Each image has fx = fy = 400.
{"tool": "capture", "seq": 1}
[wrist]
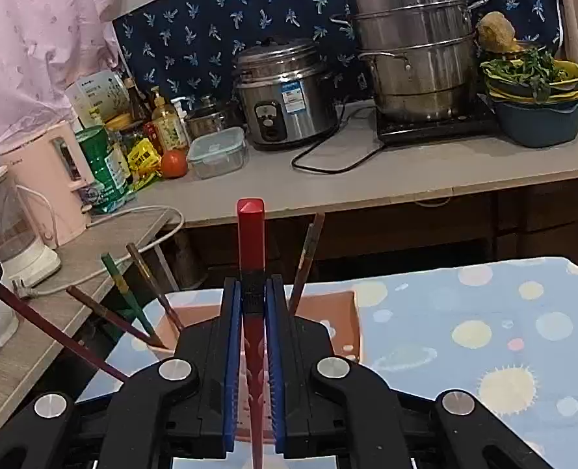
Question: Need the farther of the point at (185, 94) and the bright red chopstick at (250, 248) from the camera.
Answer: point at (185, 94)

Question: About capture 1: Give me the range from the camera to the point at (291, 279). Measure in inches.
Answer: 40.1

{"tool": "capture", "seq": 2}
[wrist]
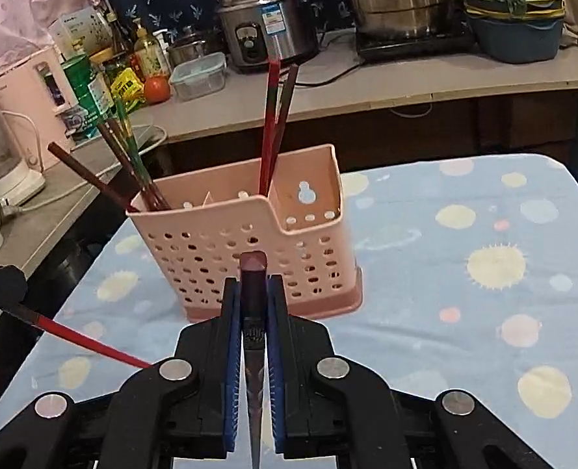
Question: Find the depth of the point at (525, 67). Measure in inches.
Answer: 26.5

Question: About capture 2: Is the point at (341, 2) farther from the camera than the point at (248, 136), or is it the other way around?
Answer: point at (341, 2)

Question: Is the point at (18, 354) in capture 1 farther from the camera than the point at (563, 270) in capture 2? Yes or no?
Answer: Yes

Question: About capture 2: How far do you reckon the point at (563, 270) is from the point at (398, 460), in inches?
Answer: 14.9

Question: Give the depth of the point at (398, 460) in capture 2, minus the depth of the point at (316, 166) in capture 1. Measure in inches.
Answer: -33.0

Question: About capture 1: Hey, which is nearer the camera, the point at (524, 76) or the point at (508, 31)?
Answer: point at (524, 76)

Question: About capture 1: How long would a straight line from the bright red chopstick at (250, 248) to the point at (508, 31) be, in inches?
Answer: 39.5

